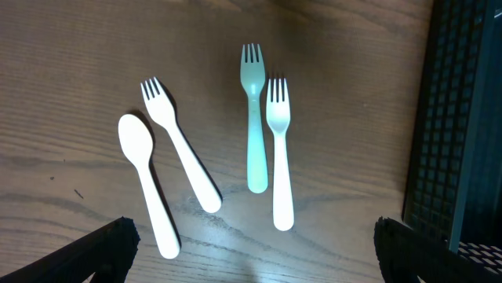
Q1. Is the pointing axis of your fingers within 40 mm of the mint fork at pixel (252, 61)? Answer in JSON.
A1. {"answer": true}

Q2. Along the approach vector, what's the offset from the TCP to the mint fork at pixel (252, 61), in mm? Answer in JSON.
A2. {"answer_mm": 210}

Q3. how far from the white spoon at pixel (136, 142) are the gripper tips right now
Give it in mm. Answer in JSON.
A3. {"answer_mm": 217}

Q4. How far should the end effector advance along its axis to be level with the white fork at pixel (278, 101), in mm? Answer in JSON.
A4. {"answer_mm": 194}

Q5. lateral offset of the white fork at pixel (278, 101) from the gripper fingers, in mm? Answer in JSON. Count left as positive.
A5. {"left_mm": -27}

